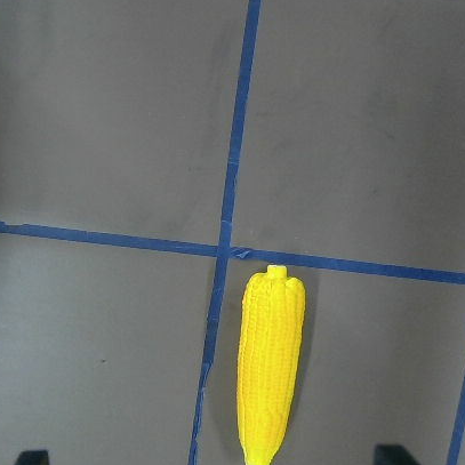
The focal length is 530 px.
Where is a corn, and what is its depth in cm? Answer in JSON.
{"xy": [272, 321], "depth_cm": 41.8}
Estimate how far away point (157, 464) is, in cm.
48.3
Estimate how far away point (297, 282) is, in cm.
42.5
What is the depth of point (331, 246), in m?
0.458
